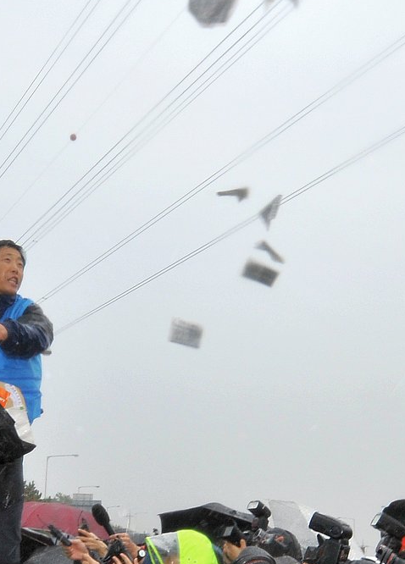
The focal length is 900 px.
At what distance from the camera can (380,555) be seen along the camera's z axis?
3185 mm

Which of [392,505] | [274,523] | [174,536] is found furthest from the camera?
[274,523]

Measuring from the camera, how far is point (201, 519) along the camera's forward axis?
4895mm

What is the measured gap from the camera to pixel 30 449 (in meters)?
3.48

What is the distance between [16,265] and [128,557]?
4.24ft

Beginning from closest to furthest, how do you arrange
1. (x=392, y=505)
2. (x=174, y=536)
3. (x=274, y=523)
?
(x=392, y=505) → (x=174, y=536) → (x=274, y=523)

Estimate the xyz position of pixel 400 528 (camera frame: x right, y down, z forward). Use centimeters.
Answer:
(69, 86, 315)

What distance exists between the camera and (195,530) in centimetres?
438

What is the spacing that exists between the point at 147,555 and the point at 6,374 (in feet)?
3.37

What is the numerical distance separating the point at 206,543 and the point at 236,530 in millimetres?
445

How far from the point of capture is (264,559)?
328 centimetres

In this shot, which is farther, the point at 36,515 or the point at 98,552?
the point at 36,515

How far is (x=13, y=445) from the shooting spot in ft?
11.2

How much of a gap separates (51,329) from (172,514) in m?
2.00

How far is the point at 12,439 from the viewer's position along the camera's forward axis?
3.39m

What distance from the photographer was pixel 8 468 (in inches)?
138

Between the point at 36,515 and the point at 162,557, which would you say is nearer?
the point at 162,557

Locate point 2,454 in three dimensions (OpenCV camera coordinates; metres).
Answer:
(-0.77, 0.66, 3.40)

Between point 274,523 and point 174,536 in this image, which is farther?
point 274,523

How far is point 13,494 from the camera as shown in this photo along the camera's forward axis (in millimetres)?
3507

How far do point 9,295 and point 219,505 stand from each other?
1.95m

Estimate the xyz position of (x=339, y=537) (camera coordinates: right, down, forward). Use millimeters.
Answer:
(525, 981, 3444)

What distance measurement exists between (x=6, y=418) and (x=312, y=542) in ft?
20.5
